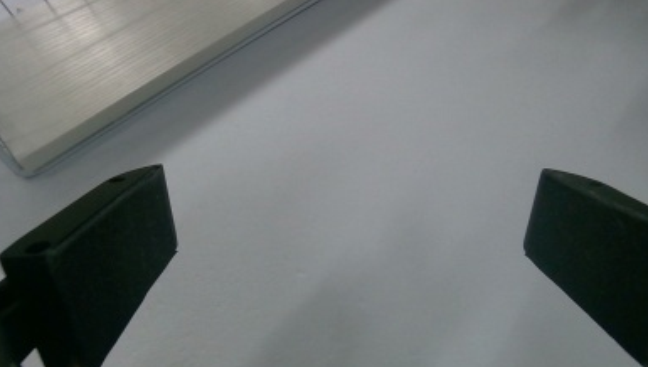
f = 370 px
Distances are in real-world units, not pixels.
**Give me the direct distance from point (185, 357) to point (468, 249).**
Approximately 126 mm.

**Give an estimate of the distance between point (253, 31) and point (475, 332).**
Estimated: 224 mm.

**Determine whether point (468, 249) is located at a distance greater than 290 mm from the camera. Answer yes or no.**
no

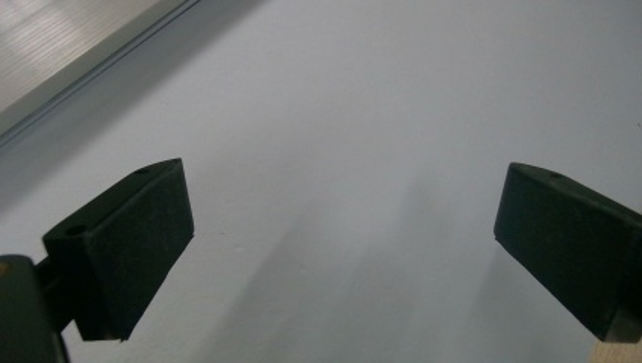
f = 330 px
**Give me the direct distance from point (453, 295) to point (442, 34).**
Approximately 148 mm.

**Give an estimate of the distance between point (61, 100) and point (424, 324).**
Estimated: 221 mm.

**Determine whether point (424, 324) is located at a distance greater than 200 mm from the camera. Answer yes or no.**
no

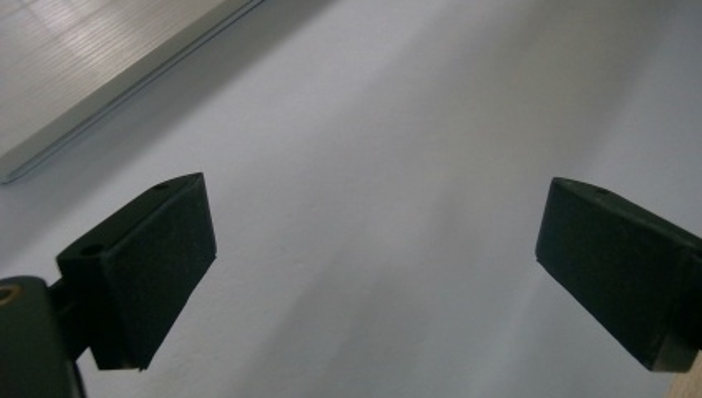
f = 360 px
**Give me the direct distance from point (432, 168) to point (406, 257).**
Approximately 45 mm.

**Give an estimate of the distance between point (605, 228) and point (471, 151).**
Estimated: 96 mm.

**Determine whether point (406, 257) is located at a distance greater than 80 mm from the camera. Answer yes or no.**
yes

